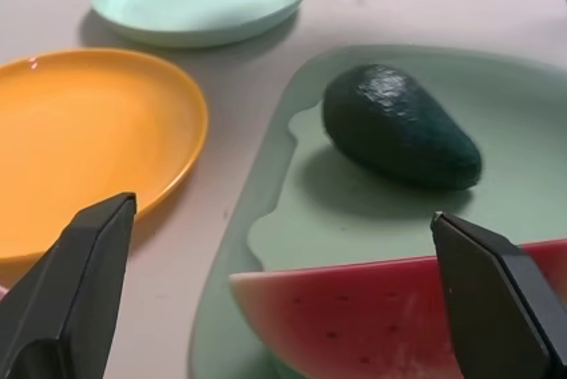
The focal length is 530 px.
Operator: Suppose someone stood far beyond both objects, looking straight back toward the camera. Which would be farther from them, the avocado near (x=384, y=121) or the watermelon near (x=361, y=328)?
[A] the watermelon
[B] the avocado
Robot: [A]
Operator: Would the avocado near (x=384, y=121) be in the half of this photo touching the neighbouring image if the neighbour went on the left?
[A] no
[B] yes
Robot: [A]
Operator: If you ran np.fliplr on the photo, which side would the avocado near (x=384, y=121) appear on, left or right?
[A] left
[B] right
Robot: [A]
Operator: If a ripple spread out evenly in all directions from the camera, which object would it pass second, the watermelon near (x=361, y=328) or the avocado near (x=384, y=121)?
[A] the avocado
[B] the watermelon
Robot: [A]
